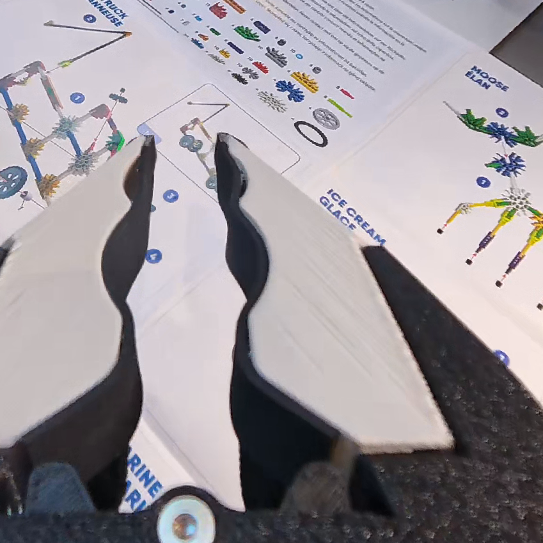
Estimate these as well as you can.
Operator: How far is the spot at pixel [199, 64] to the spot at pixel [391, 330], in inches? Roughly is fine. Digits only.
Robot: 9
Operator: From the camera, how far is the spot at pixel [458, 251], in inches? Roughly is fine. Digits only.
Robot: 10
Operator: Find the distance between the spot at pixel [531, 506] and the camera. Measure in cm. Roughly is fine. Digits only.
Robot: 7
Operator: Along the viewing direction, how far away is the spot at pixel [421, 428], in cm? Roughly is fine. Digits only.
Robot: 7
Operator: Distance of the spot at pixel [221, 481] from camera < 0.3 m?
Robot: yes
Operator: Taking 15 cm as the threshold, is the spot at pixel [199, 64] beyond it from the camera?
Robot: yes
